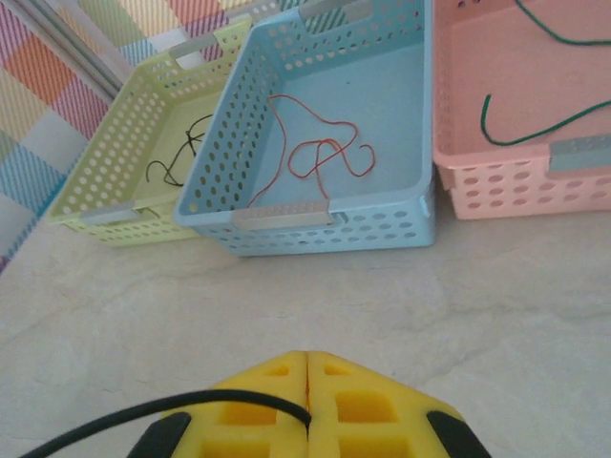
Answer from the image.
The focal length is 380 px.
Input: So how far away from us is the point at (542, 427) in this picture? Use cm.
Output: 20.8 centimeters
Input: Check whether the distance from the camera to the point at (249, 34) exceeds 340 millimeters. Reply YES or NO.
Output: YES
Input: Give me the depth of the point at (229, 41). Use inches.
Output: 19.7 inches
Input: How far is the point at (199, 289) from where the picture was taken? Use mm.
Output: 374 millimeters
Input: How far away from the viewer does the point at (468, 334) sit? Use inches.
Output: 9.8 inches
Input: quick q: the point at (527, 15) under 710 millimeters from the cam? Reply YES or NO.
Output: YES
